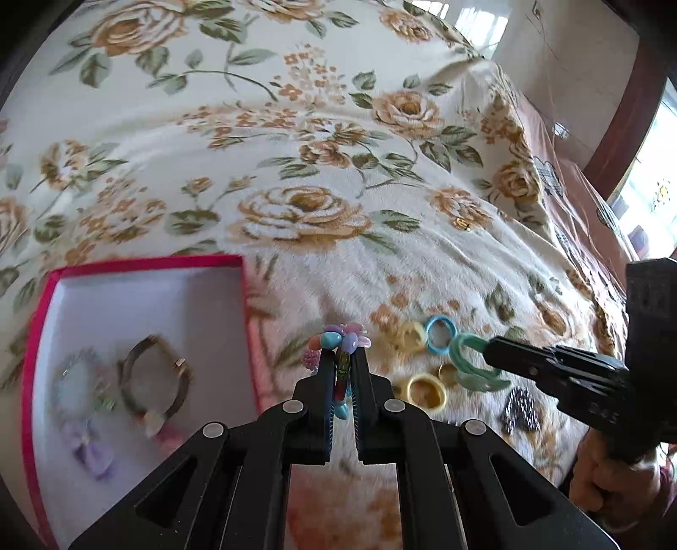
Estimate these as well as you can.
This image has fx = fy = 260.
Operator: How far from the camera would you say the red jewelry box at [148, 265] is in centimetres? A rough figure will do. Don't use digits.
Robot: Eighteen centimetres.
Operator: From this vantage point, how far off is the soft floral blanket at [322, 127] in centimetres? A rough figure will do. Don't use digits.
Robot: Forty-one centimetres.
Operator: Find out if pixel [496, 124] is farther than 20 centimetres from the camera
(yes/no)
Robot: Yes.
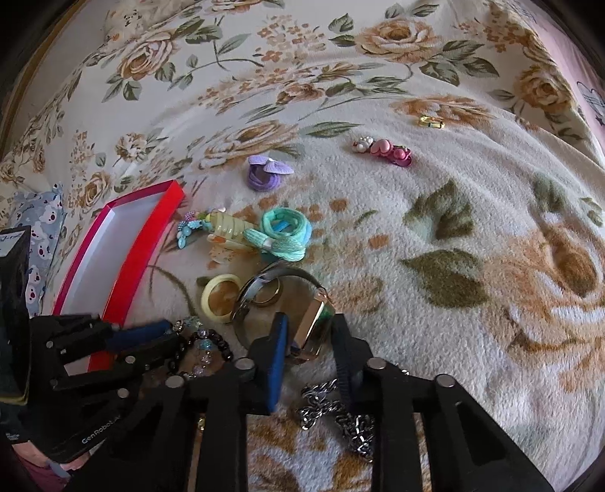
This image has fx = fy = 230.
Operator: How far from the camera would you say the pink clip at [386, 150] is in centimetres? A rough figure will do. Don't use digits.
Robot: Eighteen centimetres.
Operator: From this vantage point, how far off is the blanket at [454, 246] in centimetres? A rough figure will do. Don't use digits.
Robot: Thirteen centimetres.
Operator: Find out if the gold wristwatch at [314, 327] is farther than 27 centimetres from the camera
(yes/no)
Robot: No.
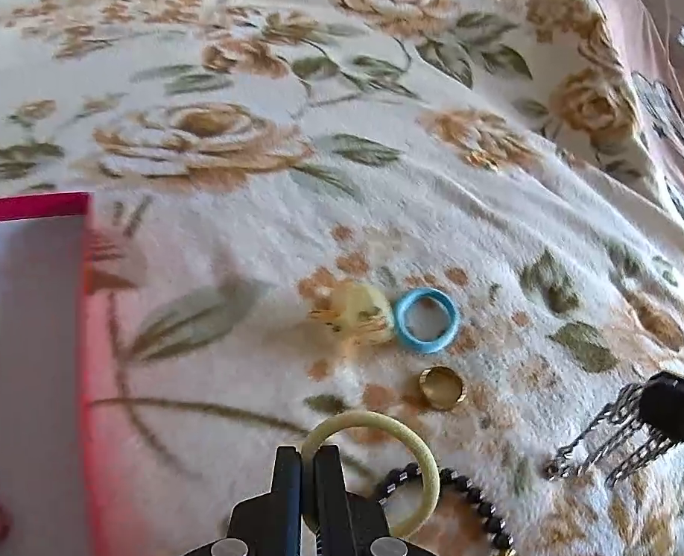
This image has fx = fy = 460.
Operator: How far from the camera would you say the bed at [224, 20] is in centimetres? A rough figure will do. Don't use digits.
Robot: Forty-four centimetres.
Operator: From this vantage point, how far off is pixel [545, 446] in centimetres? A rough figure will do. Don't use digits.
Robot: Twenty centimetres.
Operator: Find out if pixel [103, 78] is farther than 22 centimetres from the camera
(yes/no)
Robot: Yes.
